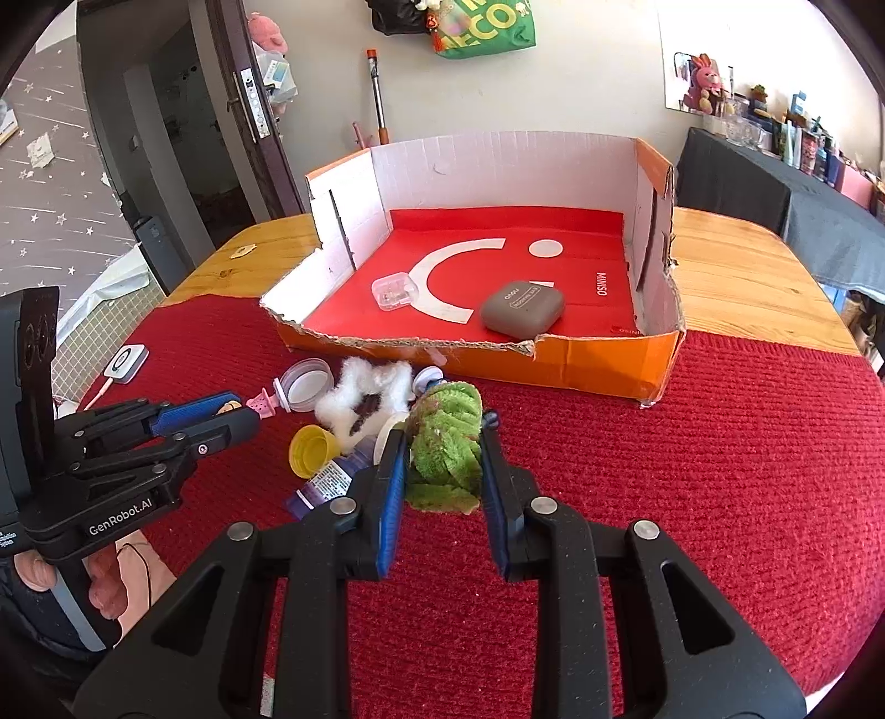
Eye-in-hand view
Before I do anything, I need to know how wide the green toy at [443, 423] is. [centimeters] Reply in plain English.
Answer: 2.2 cm
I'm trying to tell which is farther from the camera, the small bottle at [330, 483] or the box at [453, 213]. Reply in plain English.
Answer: The box lies farther out.
